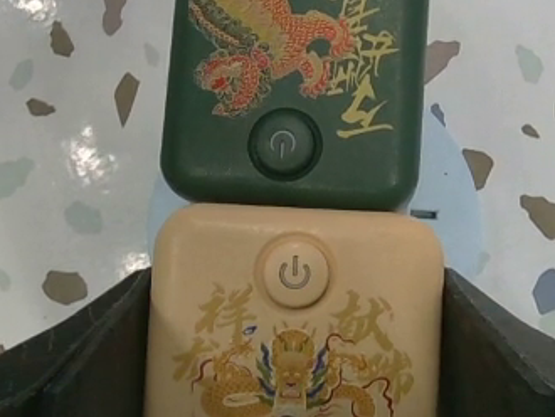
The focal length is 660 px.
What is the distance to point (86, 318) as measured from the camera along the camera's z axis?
0.370 feet

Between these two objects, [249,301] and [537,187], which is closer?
[249,301]

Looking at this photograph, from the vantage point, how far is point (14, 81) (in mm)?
236

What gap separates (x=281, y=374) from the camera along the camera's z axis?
122 mm

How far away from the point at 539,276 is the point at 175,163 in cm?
14.1

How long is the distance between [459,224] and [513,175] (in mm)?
25

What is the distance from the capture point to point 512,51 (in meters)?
0.225

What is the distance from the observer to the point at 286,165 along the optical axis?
13.9 centimetres

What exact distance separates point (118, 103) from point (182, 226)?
4.62 inches

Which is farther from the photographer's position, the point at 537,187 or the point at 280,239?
the point at 537,187

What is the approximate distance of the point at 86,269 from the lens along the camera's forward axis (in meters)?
0.233

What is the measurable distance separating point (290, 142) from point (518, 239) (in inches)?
4.67

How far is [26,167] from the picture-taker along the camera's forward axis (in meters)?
0.235

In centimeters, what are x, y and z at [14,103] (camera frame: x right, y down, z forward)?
(-9.3, -3.7, 23.6)

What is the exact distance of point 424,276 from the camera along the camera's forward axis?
0.124m

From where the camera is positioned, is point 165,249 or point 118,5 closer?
point 165,249

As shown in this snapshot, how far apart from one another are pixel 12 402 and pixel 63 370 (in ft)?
0.047

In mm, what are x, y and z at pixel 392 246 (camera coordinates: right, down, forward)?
(22, 7, 125)

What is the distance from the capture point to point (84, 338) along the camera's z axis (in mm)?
102

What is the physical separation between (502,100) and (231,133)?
0.122 meters

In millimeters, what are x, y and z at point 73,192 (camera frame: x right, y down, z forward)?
(-71, -6, 234)
